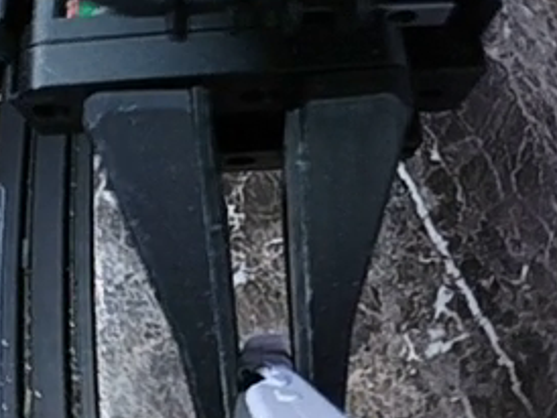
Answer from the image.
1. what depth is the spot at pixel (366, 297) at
about 15.9 inches
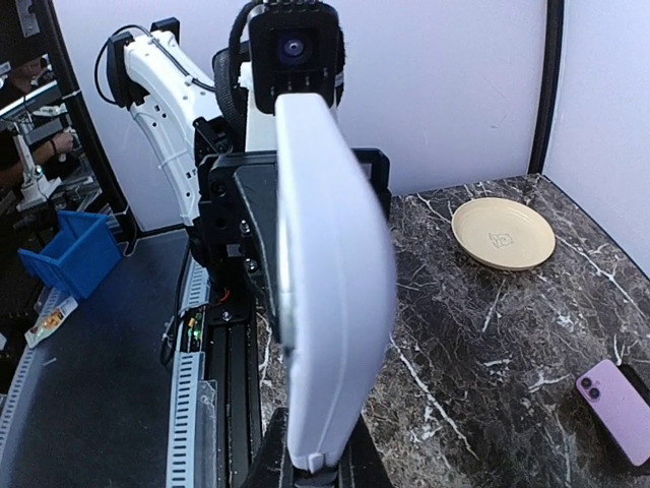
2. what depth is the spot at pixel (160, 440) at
about 14.8 inches
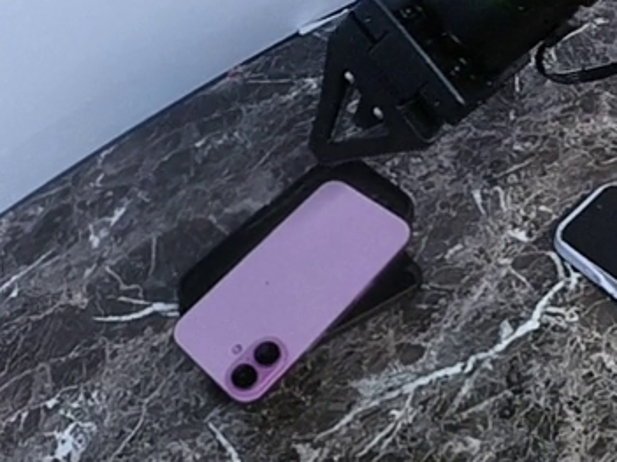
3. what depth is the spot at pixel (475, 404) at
about 12.5 inches
